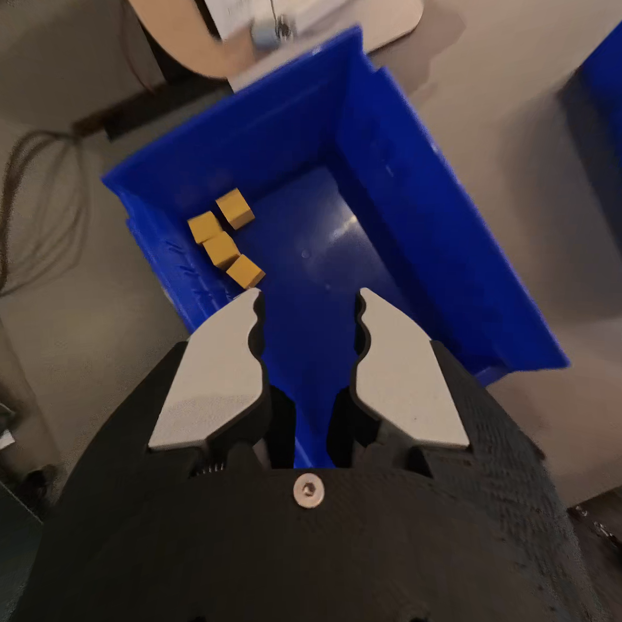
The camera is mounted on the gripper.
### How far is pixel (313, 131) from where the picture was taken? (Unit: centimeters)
24.9 cm

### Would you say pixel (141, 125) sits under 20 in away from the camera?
Yes

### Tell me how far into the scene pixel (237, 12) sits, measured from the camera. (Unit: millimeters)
169 mm

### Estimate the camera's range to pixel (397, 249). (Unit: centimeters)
28.0 cm

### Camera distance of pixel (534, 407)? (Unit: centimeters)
27.9 cm

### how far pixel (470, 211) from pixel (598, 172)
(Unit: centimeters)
23.7 cm

